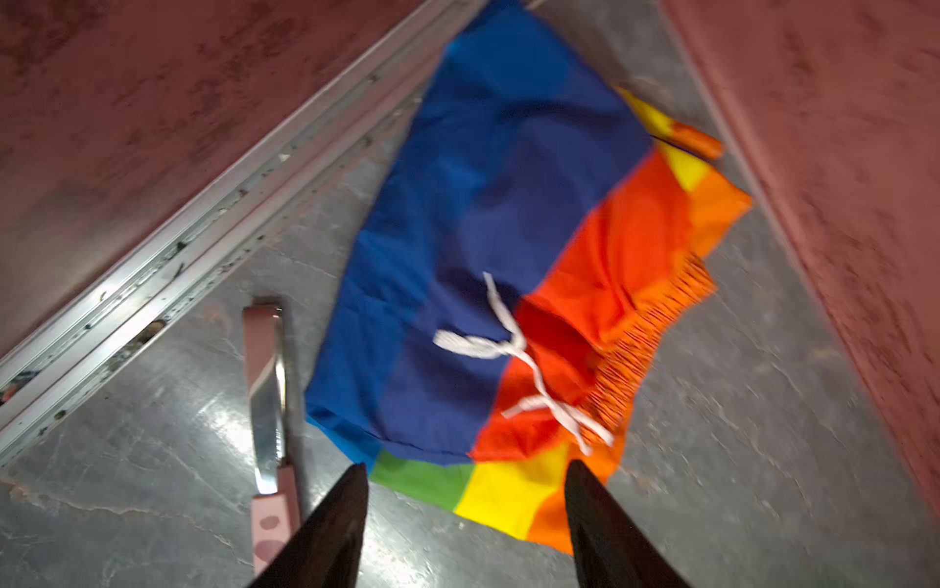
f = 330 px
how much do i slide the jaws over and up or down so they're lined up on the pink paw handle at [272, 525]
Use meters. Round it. Left 0.12 metres and down 0.14 metres.
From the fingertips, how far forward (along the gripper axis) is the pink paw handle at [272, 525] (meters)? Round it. 0.07 metres.
